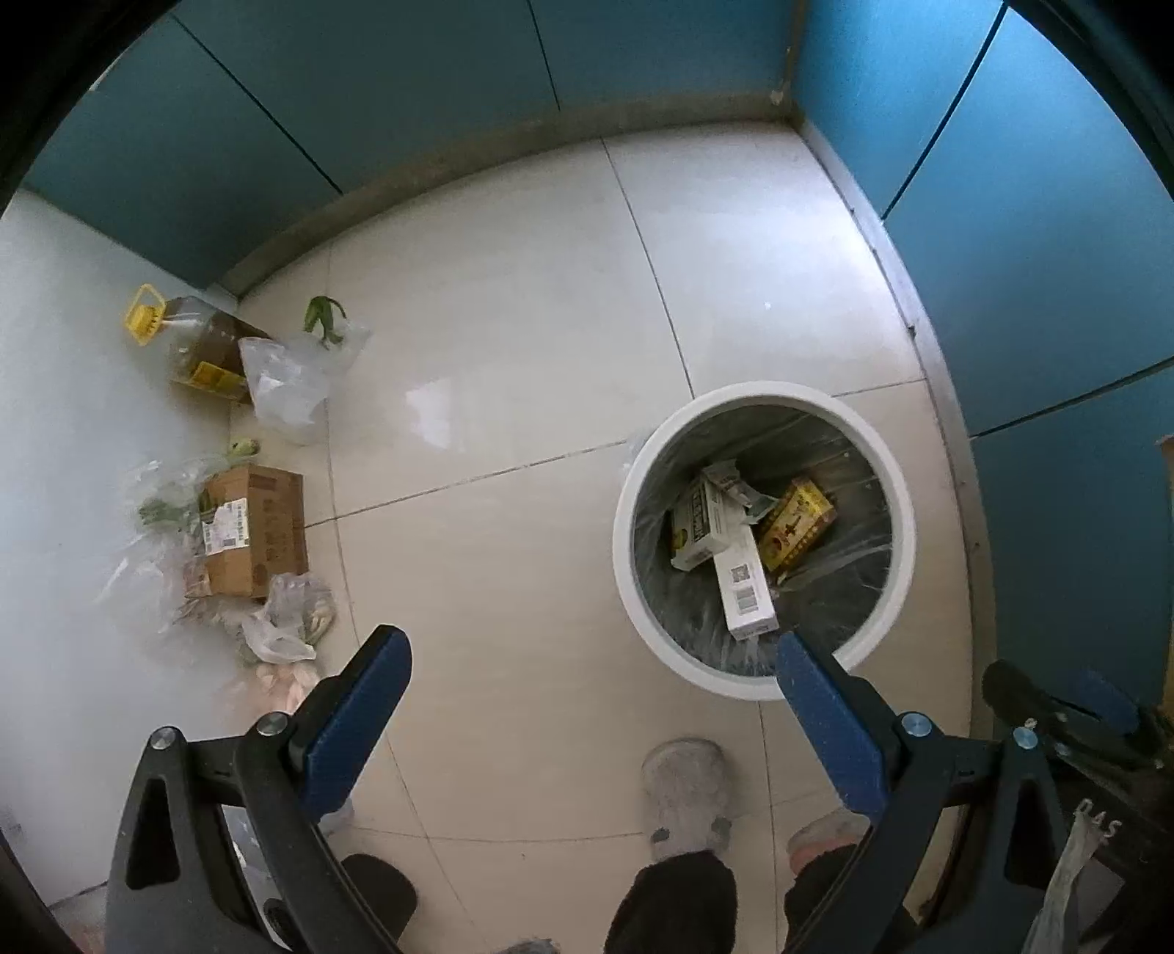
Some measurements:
Input: Give me the depth of the brown cardboard box near (254, 531). (in cm) Return JSON.
Output: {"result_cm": 53.4}
Input: Is the round white trash bin near (715, 425) nearer to the camera than the plastic bag near (291, 376), or the other way round? Return JSON.
Output: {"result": "round white trash bin"}
Input: Quick check: width of the long white toothpaste box near (748, 604) (cm)? Return JSON.
Output: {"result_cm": 4.7}
